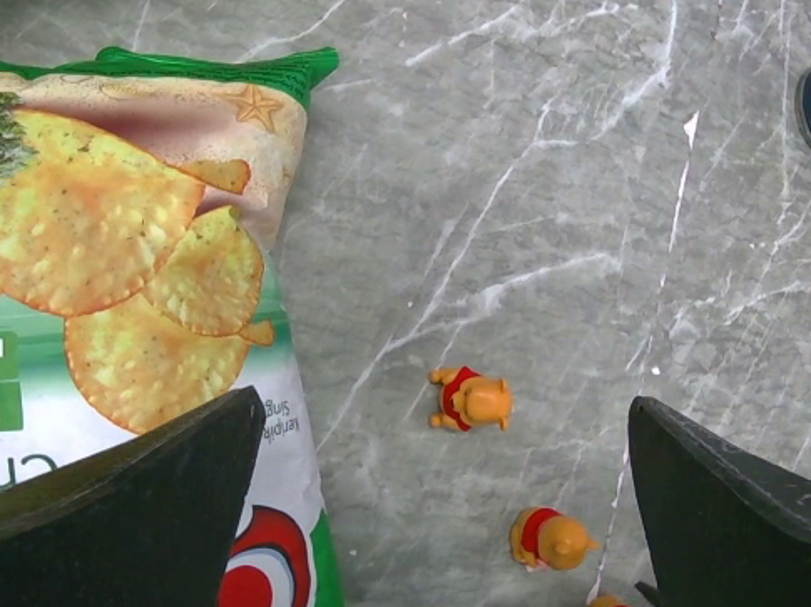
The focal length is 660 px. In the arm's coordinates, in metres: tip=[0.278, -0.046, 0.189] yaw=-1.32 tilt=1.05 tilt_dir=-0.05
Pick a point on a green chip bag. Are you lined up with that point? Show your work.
Green chip bag: pixel (111, 189)
Where the gripper would land if lowered vertically: (285, 398)
Error right in the picture: about -0.074 m
Error up in the picture: about 0.065 m
Picture right, in the arm's axes = (cos(yaw), sin(yaw)) = (cos(-1.32), sin(-1.32)) = (0.248, -0.969)
Picture up, in the arm's axes = (-sin(yaw), cos(yaw)) = (0.969, 0.248)
Move = error right * picture right + error up * picture up = -0.074 * (0.248, -0.969) + 0.065 * (0.969, 0.248) = (0.045, 0.088) m
Goal = tip + move = (0.278, -0.046) + (0.045, 0.088) = (0.323, 0.042) m
Distance to move = sqrt(0.045^2 + 0.088^2) = 0.099 m
Lined up (within 0.02 m)? 0.099 >= 0.02, so no
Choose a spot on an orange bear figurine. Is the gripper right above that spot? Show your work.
Orange bear figurine: pixel (475, 400)
Where the gripper would land if lowered vertically: (285, 398)
Error right in the picture: about 0.077 m
Error up in the picture: about 0.000 m
Picture right, in the arm's axes = (cos(yaw), sin(yaw)) = (cos(-1.32), sin(-1.32)) = (0.248, -0.969)
Picture up, in the arm's axes = (-sin(yaw), cos(yaw)) = (0.969, 0.248)
Move = error right * picture right + error up * picture up = 0.077 * (0.248, -0.969) + 0.000 * (0.969, 0.248) = (0.019, -0.075) m
Goal = tip + move = (0.278, -0.046) + (0.019, -0.075) = (0.297, -0.121) m
Distance to move = sqrt(0.019^2 + (-0.075)^2) = 0.077 m
Lined up (within 0.02 m)? 0.077 >= 0.02, so no
